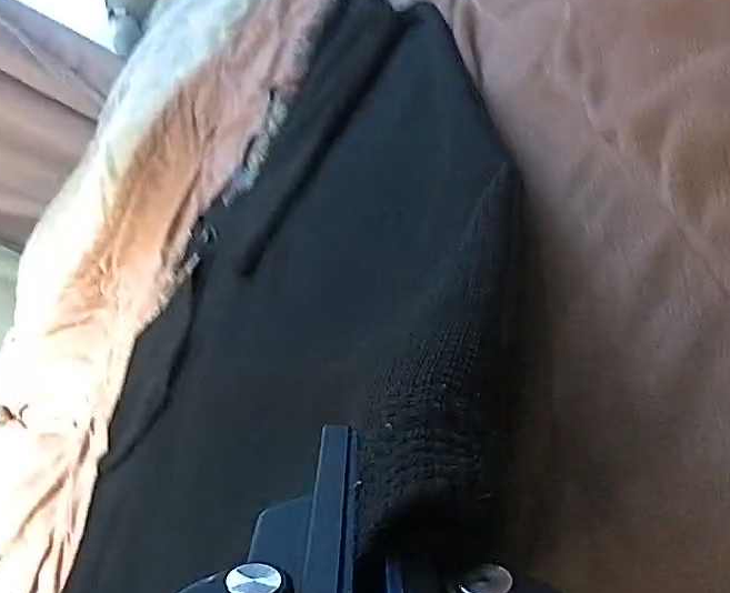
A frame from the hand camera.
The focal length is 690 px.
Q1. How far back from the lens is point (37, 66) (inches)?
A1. Roughly 57.8 in.

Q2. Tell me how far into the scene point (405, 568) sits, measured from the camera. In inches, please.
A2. Roughly 3.6 in.

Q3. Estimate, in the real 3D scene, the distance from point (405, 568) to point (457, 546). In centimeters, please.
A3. Roughly 1.2 cm.

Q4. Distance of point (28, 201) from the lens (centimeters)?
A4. Roughly 174.4 cm.

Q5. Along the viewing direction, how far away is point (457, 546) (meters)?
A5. Roughly 0.099 m.

